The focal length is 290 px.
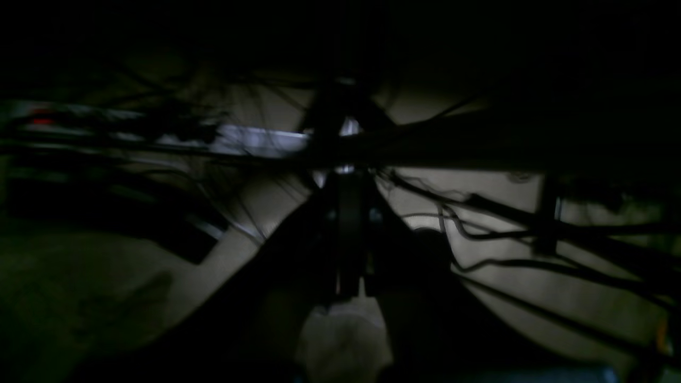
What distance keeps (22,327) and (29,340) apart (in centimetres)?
2.9

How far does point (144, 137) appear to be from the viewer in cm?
52.0

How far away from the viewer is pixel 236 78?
545 mm

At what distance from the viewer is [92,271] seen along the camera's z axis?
0.554 metres

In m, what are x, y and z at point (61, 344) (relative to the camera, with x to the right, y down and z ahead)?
(-0.548, 0.289, 0.545)

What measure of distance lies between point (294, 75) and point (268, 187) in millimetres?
241

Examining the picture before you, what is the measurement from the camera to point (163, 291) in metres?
0.599

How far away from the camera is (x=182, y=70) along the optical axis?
520 millimetres

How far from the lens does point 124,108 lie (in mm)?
505

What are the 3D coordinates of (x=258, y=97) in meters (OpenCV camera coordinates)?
(-0.170, -0.190, 0.561)

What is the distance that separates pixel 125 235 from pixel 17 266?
0.577ft

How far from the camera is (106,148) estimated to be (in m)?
0.524

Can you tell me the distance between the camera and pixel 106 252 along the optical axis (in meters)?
0.558

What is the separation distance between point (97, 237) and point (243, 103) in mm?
381

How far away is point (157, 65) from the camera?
0.509 m

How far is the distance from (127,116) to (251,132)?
21.0cm

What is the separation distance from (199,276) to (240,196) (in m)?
0.192

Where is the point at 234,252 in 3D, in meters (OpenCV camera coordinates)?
(-0.244, 0.127, 0.634)
